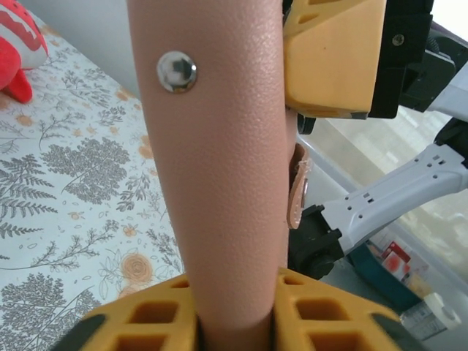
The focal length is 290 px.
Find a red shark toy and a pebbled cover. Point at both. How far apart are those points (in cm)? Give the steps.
Red shark toy: pixel (23, 47), depth ≈ 38.1 cm
Pebbled cover: pixel (223, 135), depth ≈ 4.9 cm
Gap across the image ≈ 32.1 cm
Depth gap = 38.1 - 4.9 = 33.2 cm
Straight-line distance = √(gap across the image² + depth gap²) = √(32.1² + 33.2²) = 46.2 cm
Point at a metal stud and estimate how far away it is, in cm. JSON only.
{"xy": [176, 69], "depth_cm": 4.6}
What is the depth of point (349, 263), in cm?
77.2
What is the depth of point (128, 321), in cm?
6.2
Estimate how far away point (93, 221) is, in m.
0.34
